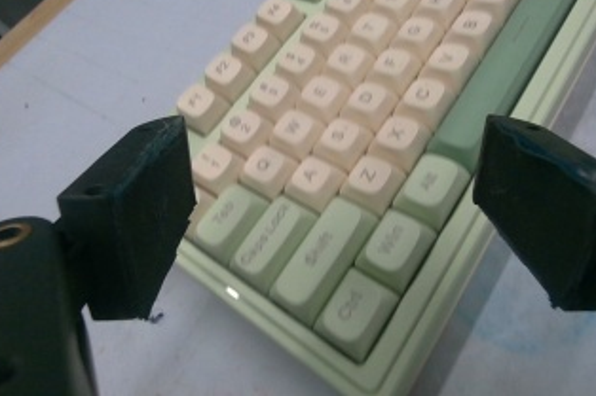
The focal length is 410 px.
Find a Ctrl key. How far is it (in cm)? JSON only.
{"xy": [361, 306], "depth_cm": 12.0}
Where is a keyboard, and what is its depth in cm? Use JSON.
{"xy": [412, 38], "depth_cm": 16.4}
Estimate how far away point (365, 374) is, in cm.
11.7
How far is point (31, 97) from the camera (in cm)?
29.1
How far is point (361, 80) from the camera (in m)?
0.168
